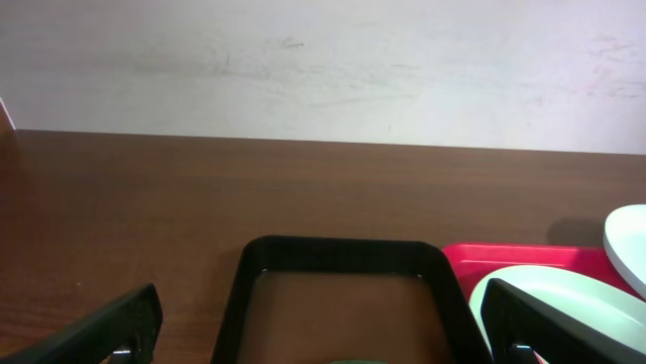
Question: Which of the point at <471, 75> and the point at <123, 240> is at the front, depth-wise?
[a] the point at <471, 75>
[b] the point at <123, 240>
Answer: b

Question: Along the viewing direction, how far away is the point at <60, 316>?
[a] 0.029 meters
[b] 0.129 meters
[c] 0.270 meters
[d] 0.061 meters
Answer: c

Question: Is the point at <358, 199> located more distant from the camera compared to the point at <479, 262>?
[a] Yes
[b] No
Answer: a

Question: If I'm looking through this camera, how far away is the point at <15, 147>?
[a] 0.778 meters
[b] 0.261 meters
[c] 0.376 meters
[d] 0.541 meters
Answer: d

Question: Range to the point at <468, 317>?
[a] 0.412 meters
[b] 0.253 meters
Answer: b

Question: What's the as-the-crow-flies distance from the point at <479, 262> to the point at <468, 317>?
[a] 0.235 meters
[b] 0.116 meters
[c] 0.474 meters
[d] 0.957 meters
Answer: b

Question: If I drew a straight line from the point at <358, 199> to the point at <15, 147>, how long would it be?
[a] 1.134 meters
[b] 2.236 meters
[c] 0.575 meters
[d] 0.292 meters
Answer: c

